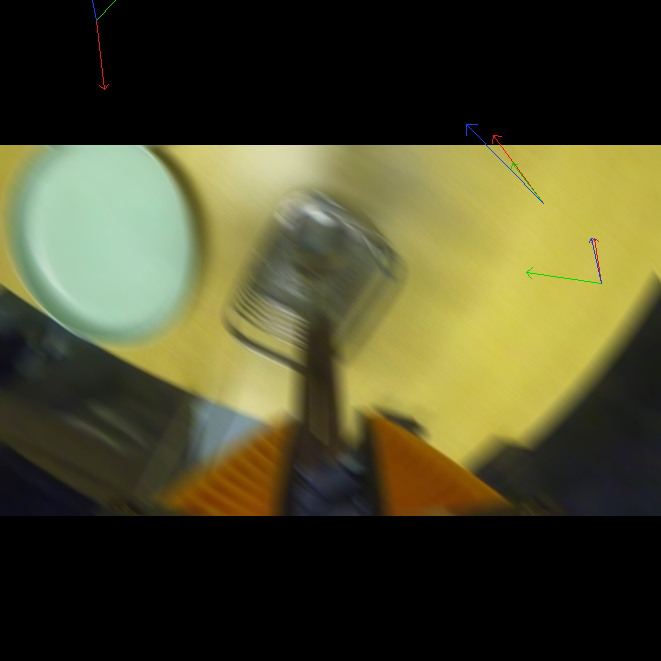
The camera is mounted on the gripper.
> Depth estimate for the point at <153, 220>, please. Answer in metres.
0.283
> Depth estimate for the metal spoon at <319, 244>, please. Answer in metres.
0.287
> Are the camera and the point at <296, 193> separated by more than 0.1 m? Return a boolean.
true
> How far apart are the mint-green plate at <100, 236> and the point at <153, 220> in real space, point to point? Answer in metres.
0.063
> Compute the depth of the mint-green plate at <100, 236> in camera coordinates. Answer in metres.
0.292
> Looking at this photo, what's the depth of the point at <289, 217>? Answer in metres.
0.275
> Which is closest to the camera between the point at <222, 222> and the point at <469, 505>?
point at <469, 505>
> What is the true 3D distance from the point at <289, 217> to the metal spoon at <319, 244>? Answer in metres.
0.033
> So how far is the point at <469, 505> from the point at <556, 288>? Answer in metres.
0.298
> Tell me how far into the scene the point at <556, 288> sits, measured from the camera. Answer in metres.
0.309
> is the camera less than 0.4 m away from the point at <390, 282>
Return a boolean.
true
